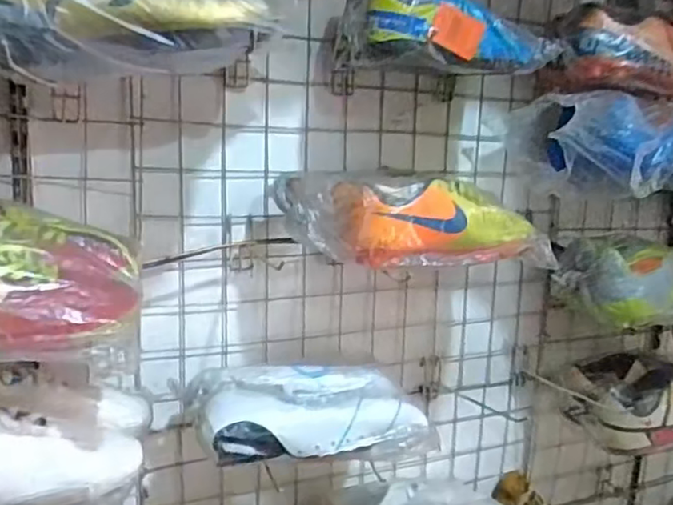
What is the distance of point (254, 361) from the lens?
0.789 meters

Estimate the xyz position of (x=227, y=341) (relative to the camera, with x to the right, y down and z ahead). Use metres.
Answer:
(-0.131, 0.107, 0.776)

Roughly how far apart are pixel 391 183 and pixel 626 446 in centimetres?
50.3

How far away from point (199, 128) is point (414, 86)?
10.95 inches

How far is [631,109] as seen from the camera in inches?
29.19

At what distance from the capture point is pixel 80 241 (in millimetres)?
589

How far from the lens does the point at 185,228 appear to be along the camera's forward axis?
2.395 ft

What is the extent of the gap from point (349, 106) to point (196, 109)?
0.185 meters

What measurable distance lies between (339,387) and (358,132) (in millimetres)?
312

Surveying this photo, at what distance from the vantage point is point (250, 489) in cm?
82.2

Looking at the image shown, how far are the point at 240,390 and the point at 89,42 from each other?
0.363 meters

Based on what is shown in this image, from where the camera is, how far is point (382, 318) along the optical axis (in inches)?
33.74

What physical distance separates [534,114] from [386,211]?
0.289m

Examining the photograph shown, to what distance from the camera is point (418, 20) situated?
0.653 m

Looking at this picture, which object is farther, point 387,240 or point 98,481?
point 387,240

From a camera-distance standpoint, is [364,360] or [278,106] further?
[364,360]

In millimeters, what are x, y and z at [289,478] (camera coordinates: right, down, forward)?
(-62, 299, 842)

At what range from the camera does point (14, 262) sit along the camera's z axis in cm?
53.1

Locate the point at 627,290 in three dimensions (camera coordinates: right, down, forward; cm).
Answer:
(36.8, 4.9, 80.1)

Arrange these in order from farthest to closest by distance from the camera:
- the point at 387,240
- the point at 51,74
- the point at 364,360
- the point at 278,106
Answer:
1. the point at 364,360
2. the point at 278,106
3. the point at 387,240
4. the point at 51,74

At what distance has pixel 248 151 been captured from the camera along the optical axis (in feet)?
2.448

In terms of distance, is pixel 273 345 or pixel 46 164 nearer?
pixel 46 164

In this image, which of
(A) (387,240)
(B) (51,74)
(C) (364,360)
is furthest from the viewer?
(C) (364,360)
